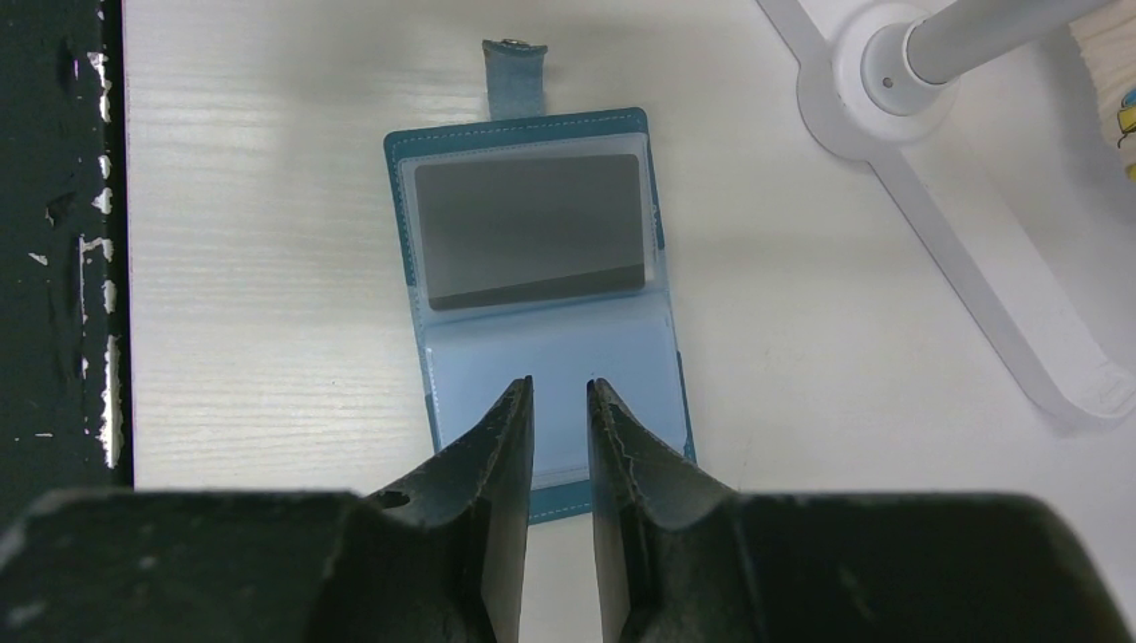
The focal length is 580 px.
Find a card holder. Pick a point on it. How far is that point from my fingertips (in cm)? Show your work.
Where the fingertips would meet: at (559, 388), depth ≈ 15.0 cm
Card holder: at (527, 201), depth ≈ 21.9 cm
Ahead = object depth - fingertip depth = 21.9 - 15.0 = 6.9 cm
Right of the fingertips ≈ -1.3 cm
Down from the fingertips ≈ -6.3 cm
Straight-line distance = √(ahead² + right² + down²) = √(6.9² + (-1.3)² + (-6.3)²) = 9.4 cm
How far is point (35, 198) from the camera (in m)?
0.201
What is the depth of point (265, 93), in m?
0.214
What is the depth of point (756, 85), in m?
0.248
